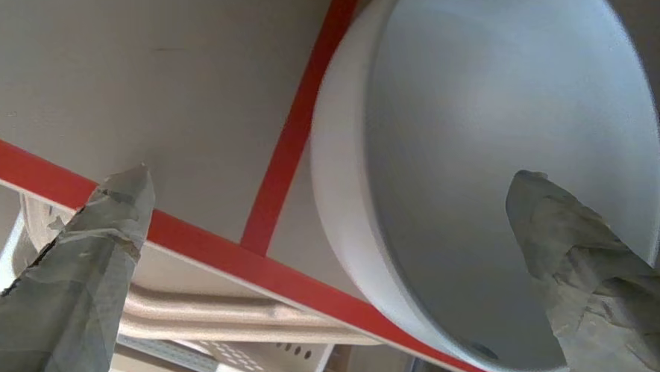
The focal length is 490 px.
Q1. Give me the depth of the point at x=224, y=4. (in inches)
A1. Looks like 5.9 in.

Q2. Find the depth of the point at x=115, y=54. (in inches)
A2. 5.2 in or so.

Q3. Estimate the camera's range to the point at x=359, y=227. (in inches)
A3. 4.2 in, roughly.

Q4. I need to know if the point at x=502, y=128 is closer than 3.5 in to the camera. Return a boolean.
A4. False

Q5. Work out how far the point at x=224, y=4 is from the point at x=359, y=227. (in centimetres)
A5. Looks like 8.8 cm.

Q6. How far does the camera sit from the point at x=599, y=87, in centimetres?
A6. It's 15.8 cm away.

